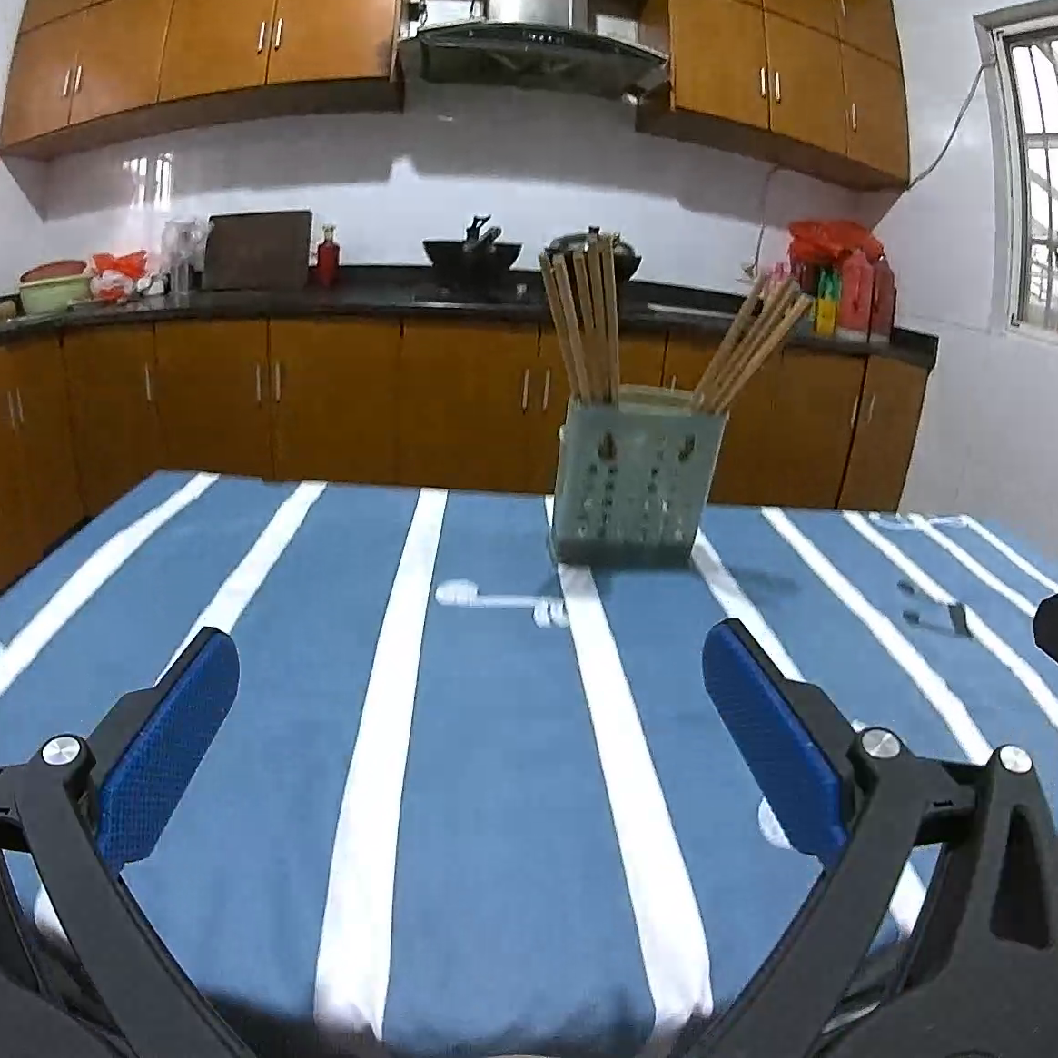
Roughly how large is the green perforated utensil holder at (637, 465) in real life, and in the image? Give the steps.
Physical size ≈ 15.6 cm
Edge pixels: (630, 565), (646, 388)
Apparent size = √((646 - 630)² + (565 - 388)²) = 178 px
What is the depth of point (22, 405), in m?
1.27
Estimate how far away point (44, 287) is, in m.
1.58
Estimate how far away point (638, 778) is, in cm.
25.5
